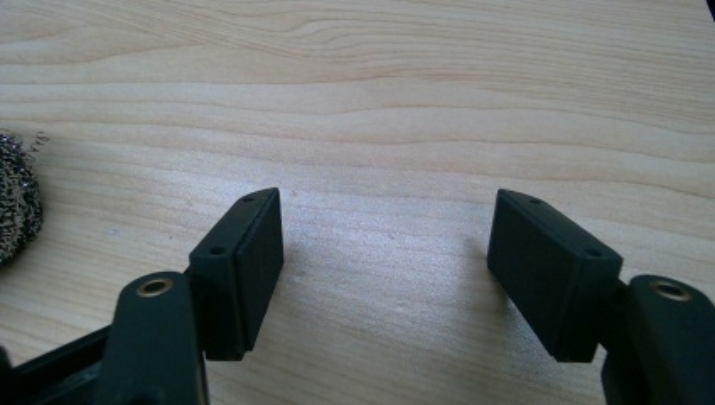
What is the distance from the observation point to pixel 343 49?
15.0 cm

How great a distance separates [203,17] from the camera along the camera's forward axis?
0.160m

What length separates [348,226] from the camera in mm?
112

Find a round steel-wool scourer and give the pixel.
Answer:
(16, 198)

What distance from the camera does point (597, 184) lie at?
4.72 inches

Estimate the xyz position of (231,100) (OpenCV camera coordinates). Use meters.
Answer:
(-0.047, -0.038, 0.136)

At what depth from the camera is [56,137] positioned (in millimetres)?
127

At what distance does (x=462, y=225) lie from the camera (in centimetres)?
11.2

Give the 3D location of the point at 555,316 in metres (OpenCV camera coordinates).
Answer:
(0.037, 0.021, 0.068)

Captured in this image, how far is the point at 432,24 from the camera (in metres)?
0.159

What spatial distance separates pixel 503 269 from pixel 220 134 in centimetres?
10.1

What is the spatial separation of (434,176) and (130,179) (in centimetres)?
9.9

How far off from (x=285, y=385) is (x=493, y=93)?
0.398ft

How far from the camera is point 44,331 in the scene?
0.097m

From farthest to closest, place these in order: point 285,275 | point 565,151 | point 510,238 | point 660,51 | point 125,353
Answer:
point 660,51 → point 565,151 → point 285,275 → point 510,238 → point 125,353

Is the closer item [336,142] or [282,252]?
[282,252]

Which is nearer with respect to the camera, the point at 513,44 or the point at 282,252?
the point at 282,252

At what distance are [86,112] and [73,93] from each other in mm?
13
